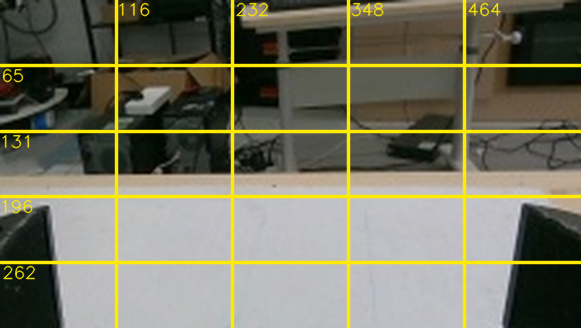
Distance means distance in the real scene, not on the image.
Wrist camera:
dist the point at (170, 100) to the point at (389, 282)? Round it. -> approx. 64 inches
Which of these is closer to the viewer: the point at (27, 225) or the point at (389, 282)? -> the point at (27, 225)
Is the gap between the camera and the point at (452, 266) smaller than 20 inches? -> yep
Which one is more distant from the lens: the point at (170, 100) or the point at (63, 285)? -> the point at (170, 100)
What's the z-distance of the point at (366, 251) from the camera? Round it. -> approx. 14 inches
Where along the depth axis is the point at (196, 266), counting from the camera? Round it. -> approx. 14 inches
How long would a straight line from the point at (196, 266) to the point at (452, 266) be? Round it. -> approx. 6 inches
